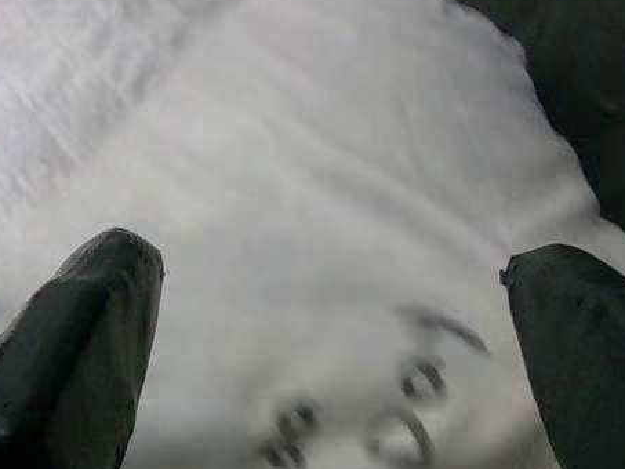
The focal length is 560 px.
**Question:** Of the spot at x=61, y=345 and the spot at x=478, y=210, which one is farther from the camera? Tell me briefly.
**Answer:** The spot at x=478, y=210, by depth.

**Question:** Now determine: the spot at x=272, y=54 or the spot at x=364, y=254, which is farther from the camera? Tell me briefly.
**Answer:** The spot at x=272, y=54.

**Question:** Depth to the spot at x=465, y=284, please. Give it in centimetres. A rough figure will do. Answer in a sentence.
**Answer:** Its depth is about 22 centimetres.

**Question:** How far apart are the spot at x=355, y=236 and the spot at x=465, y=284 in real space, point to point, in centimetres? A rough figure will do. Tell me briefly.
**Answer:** approx 5 centimetres

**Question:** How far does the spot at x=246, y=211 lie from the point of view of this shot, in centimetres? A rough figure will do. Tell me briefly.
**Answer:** Approximately 24 centimetres.

